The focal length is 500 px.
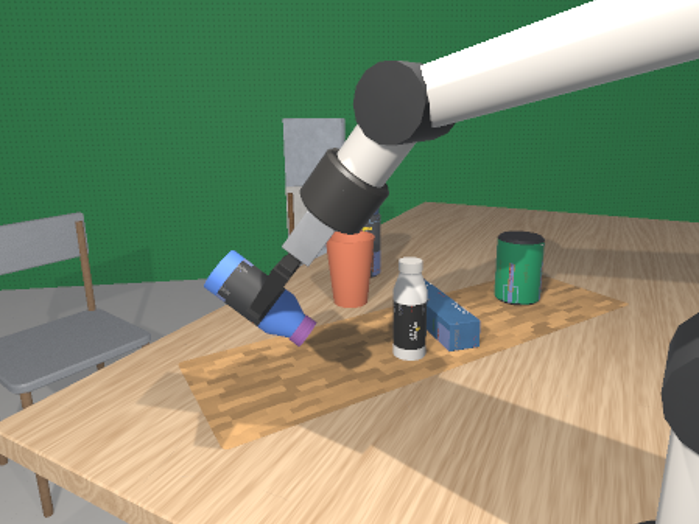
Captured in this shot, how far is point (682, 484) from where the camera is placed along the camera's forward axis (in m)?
0.300

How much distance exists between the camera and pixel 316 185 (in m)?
0.419

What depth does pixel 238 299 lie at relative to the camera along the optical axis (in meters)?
0.480

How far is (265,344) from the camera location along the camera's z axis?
27.73 inches

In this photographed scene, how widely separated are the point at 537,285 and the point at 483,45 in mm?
556

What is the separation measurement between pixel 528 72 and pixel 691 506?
0.275 metres

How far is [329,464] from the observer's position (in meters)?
0.475

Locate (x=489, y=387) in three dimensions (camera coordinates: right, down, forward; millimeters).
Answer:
(164, 146, 592)

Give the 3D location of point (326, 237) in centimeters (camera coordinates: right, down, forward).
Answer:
(-2.0, -2.3, 43.1)

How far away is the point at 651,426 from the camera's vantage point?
1.706ft

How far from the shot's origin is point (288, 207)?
239.9 cm

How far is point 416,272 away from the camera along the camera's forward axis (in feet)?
2.056

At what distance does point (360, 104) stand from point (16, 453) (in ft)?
1.608

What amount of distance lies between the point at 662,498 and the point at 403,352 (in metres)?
0.356
